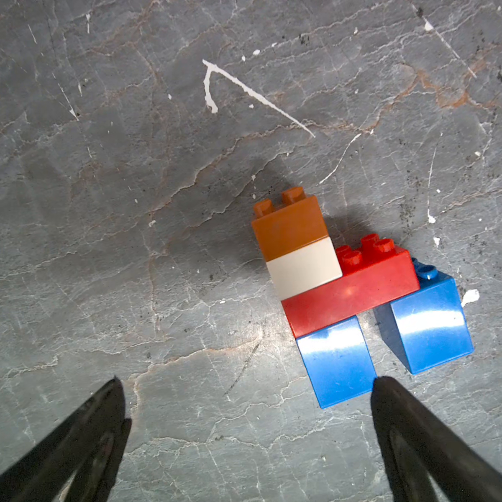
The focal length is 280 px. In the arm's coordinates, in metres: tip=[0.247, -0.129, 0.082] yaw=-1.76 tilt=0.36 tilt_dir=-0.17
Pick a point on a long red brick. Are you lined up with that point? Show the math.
Long red brick: pixel (351, 291)
Where the gripper would land: (253, 319)
Gap right in the picture ≈ 0.046 m
Gap up in the picture ≈ 0.024 m
Picture right, in the arm's axes = (cos(yaw), sin(yaw)) = (cos(-1.76), sin(-1.76)) = (-0.188, -0.982)
Picture up, in the arm's axes = (-sin(yaw), cos(yaw)) = (0.982, -0.188)
Move = gap right × picture right + gap up × picture up = 0.046 × (-0.188, -0.982) + 0.024 × (0.982, -0.188) = (0.015, -0.050) m
New position = tip + move = (0.247, -0.129) + (0.015, -0.050) = (0.262, -0.179) m
Distance to move = √(0.015² + (-0.050)²) = 0.052 m
Lined up (within 0.02 m)? 0.052 ≥ 0.02, so no
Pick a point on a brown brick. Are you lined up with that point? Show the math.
Brown brick: pixel (288, 222)
Where the gripper would land: (253, 319)
Gap right in the picture ≈ 0.016 m
Gap up in the picture ≈ 0.055 m
Picture right, in the arm's axes = (cos(yaw), sin(yaw)) = (cos(-1.76), sin(-1.76)) = (-0.188, -0.982)
Picture up, in the arm's axes = (-sin(yaw), cos(yaw)) = (0.982, -0.188)
Move = gap right × picture right + gap up × picture up = 0.016 × (-0.188, -0.982) + 0.055 × (0.982, -0.188) = (0.051, -0.026) m
New position = tip + move = (0.247, -0.129) + (0.051, -0.026) = (0.298, -0.155) m
Distance to move = √(0.051² + (-0.026)²) = 0.057 m
Lined up (within 0.02 m)? 0.057 ≥ 0.02, so no
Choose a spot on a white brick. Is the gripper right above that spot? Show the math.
White brick: pixel (304, 267)
Where the gripper would land: (253, 319)
Gap right in the picture ≈ 0.024 m
Gap up in the picture ≈ 0.035 m
Picture right, in the arm's axes = (cos(yaw), sin(yaw)) = (cos(-1.76), sin(-1.76)) = (-0.188, -0.982)
Picture up, in the arm's axes = (-sin(yaw), cos(yaw)) = (0.982, -0.188)
Move = gap right × picture right + gap up × picture up = 0.024 × (-0.188, -0.982) + 0.035 × (0.982, -0.188) = (0.030, -0.030) m
New position = tip + move = (0.247, -0.129) + (0.030, -0.030) = (0.277, -0.159) m
Distance to move = √(0.030² + (-0.030)²) = 0.042 m
Lined up (within 0.02 m)? 0.042 ≥ 0.02, so no
